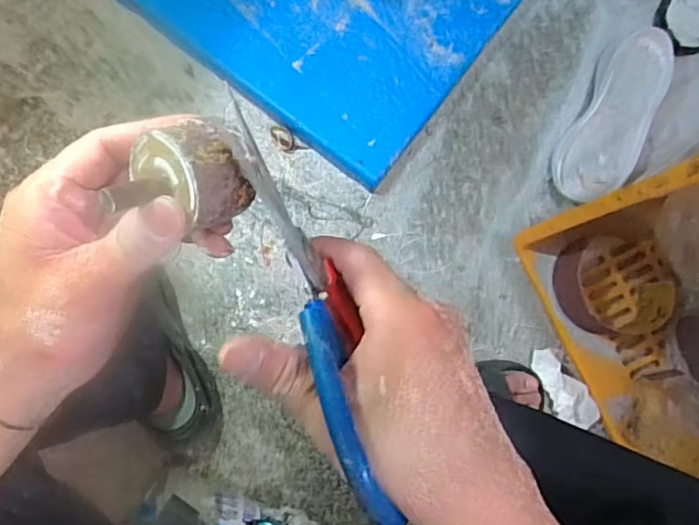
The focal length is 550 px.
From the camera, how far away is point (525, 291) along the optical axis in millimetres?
816

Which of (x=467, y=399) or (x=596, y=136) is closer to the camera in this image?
(x=467, y=399)

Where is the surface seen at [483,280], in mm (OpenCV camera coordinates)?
(188, 27, 815)

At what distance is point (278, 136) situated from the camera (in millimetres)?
795

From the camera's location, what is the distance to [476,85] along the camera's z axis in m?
0.843

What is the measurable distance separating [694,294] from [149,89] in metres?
0.793

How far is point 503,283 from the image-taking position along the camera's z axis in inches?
32.20

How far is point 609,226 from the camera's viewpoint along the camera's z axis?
770mm

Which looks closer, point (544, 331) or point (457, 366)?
point (457, 366)

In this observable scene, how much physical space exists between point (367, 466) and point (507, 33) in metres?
0.799

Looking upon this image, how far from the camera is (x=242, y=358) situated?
0.691 ft

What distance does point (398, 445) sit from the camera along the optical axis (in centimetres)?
21.2

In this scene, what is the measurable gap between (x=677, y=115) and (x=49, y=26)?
0.933 meters

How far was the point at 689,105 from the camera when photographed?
0.864 meters

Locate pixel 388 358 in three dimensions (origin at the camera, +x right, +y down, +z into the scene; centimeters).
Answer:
(1.4, 3.8, 22.0)

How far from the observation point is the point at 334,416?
0.208 meters

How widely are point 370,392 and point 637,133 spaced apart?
2.533 feet

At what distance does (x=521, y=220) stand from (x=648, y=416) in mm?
316

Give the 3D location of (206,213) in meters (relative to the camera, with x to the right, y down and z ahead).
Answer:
(-0.057, -0.019, 0.215)

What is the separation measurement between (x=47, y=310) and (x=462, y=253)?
2.202ft
